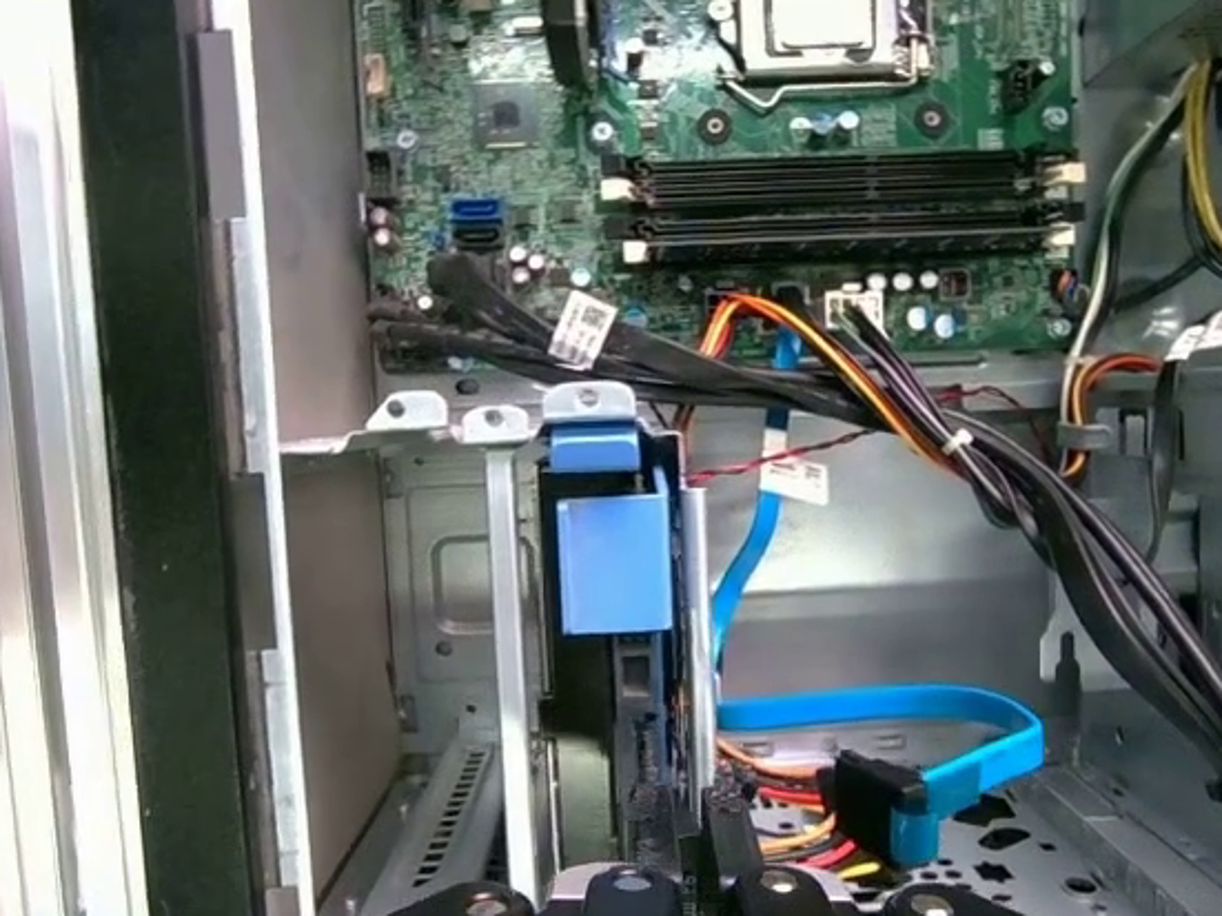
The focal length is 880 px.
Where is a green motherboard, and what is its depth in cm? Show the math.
Position in the image: (471, 116)
Edges: (364, 144), (1072, 144)
Size in the image = 1072 - 364 = 708 px
Physical size ≈ 24.2 cm
Distance from the camera = focal length × physical size / size in the image = 880 × 24.2 / 708 = 30.1 cm
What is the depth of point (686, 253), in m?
0.284
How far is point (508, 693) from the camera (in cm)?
17.2
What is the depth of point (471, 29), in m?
0.294
